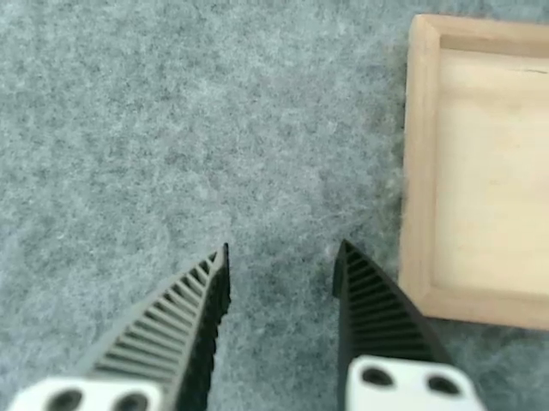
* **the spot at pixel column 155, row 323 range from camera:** 0.092m.
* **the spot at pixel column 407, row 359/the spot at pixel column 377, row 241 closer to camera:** The spot at pixel column 407, row 359.
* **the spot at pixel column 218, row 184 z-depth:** 0.156m.
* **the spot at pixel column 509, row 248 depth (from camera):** 0.146m.
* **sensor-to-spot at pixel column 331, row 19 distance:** 0.171m.
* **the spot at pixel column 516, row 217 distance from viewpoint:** 0.149m.
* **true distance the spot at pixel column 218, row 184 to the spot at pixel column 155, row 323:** 0.074m.
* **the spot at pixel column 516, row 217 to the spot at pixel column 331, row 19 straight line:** 0.112m.
